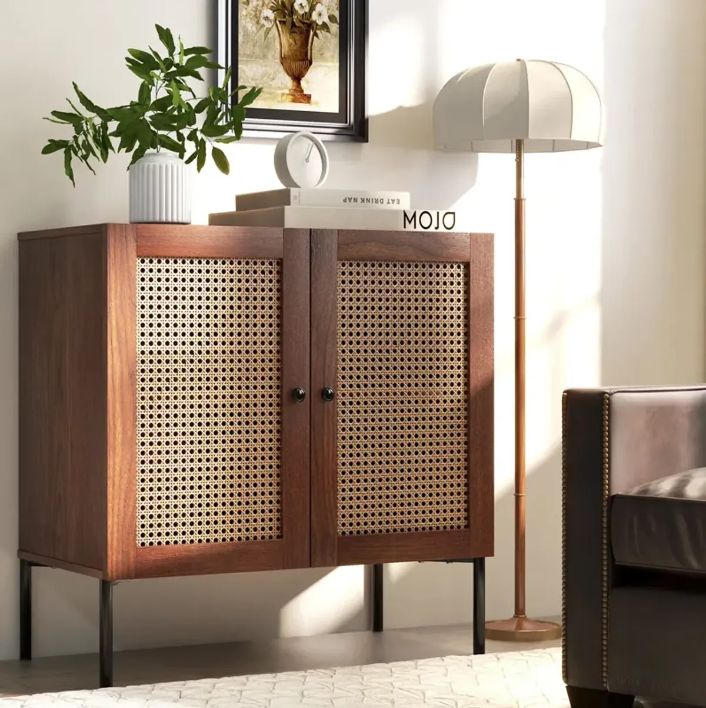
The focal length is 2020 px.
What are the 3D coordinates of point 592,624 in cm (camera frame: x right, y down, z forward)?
(44, 49, 370)

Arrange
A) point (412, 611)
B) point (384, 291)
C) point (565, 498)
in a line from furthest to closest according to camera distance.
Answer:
1. point (412, 611)
2. point (384, 291)
3. point (565, 498)

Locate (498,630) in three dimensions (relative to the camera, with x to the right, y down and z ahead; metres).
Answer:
(0.36, 0.68, 4.99)

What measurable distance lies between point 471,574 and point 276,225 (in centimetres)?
143

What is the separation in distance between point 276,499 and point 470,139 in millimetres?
1098

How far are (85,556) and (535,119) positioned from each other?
1498mm

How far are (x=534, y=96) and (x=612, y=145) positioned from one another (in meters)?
0.98

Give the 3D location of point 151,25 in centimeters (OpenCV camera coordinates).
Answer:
(-47, -77, 476)

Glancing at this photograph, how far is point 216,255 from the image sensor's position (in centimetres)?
416

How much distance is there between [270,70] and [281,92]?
2.4 inches

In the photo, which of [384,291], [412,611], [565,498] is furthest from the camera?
[412,611]

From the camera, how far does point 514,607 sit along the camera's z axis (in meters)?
5.36

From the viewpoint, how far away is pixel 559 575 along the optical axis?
18.5 ft

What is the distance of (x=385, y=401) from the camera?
4425 mm

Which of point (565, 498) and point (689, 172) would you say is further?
point (689, 172)

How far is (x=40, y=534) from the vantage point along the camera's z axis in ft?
14.5

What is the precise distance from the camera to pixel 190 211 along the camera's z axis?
4282mm

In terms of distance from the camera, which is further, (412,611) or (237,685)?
(412,611)

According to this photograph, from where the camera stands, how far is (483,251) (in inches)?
180

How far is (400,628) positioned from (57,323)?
140 centimetres

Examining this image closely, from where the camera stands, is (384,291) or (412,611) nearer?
(384,291)

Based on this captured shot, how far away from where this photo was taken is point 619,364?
5.71m

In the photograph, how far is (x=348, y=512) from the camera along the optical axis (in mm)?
4375
